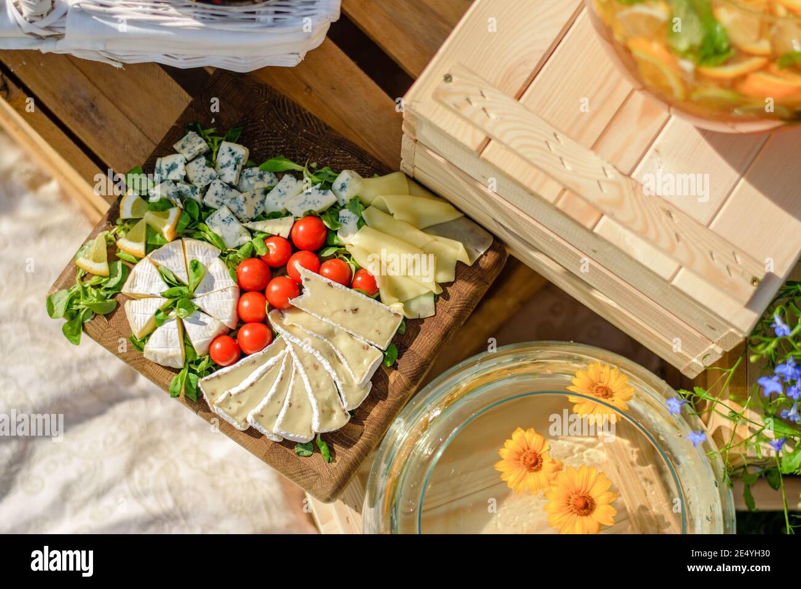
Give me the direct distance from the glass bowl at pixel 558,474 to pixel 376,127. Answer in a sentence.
The distance from the glass bowl at pixel 558,474 to pixel 376,127 is 381 mm.
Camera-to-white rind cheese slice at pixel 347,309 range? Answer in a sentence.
Looking through the camera, the white rind cheese slice at pixel 347,309 is about 1041 mm away.
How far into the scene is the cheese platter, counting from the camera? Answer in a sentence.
The photo places the cheese platter at a depth of 1051 mm.
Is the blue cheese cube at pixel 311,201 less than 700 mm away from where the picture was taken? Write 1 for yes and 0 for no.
0
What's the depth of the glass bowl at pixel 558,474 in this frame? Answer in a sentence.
In this image, the depth of the glass bowl at pixel 558,474 is roughly 996 mm.
